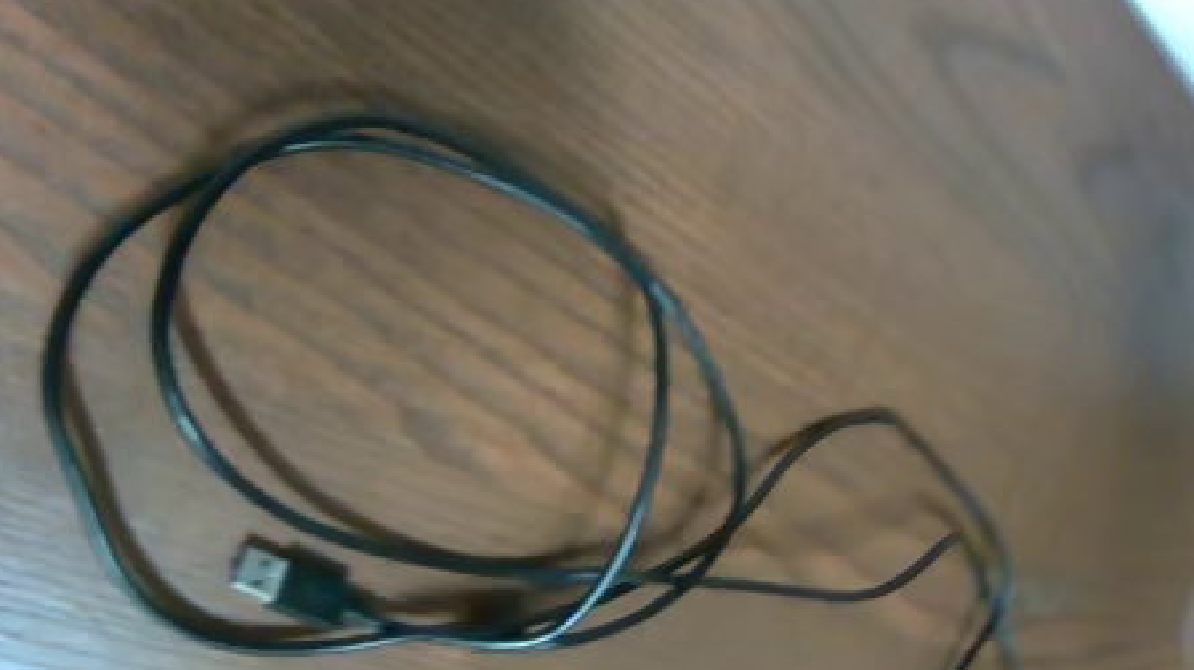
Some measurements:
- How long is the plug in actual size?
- The estimated length of the plug is 3.8 cm.
